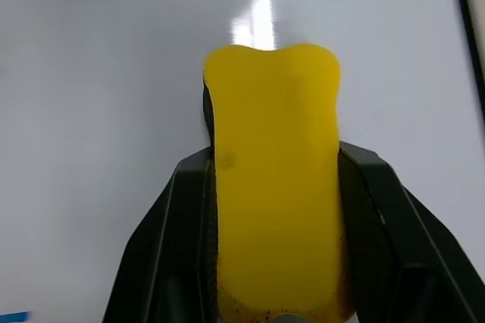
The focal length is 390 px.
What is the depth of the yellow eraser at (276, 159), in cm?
8.9
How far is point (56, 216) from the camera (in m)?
0.110
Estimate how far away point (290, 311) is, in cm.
7.8
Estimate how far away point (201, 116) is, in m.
0.118
